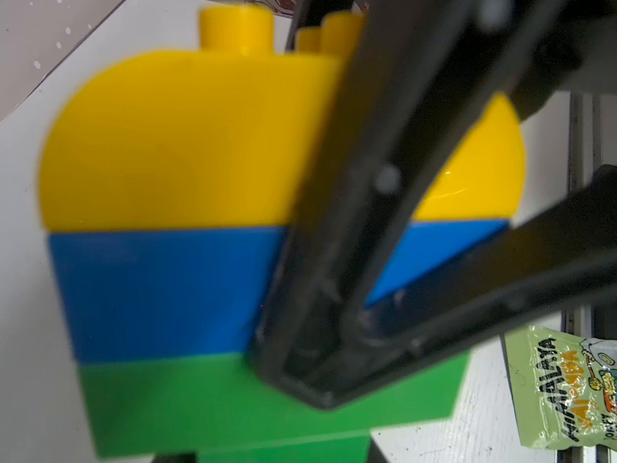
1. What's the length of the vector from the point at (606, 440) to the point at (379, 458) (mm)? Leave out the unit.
323
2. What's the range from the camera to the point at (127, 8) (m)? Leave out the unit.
0.554
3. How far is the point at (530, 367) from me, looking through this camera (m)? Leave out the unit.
0.319
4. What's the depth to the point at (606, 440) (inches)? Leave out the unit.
11.7
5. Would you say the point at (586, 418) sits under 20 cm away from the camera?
No
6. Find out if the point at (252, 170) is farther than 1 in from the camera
Yes
